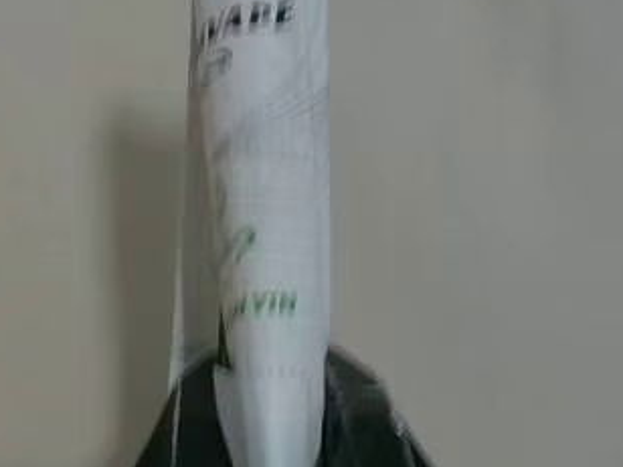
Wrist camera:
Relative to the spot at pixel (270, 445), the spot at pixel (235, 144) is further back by 23mm.
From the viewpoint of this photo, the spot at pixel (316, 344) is 87mm away.
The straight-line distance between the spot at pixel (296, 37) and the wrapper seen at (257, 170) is 24mm.
